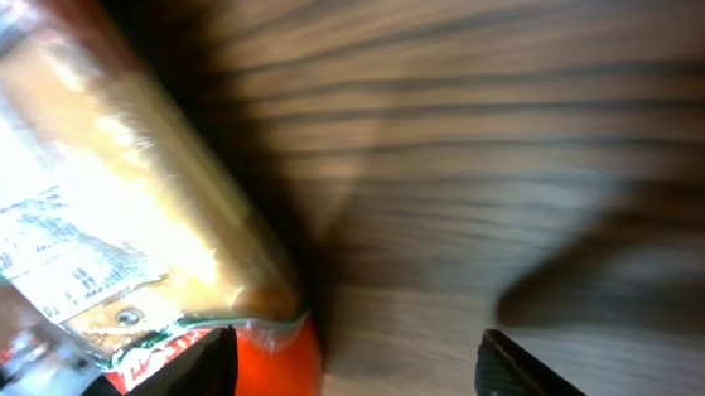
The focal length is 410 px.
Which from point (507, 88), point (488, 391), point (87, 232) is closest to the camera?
point (507, 88)

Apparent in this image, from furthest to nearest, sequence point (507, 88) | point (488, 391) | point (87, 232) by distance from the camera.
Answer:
1. point (87, 232)
2. point (488, 391)
3. point (507, 88)

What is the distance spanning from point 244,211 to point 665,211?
9.2 centimetres

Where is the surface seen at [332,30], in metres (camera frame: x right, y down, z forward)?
(-0.004, -0.031, 0.077)

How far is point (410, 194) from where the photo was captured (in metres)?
0.090

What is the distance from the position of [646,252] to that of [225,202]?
0.092 m

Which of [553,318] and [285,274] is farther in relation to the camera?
[285,274]

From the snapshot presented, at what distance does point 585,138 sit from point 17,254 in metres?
0.150

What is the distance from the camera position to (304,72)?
0.281 feet

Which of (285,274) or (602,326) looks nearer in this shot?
(602,326)

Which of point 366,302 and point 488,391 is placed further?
point 366,302

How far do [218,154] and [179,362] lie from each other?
0.063 m

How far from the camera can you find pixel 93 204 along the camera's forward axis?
4.18 inches

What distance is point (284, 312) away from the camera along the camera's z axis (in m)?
0.118

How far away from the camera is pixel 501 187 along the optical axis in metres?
0.077

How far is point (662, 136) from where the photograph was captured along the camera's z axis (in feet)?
0.190

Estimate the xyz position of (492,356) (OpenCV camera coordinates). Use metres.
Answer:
(0.029, 0.033, 0.084)

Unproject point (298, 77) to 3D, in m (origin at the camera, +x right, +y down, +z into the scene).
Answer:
(-0.012, -0.026, 0.087)

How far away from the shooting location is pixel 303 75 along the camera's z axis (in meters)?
0.086

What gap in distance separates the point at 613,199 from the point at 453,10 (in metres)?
0.040

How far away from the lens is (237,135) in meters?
0.110

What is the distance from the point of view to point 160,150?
0.099m

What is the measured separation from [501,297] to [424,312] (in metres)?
0.025
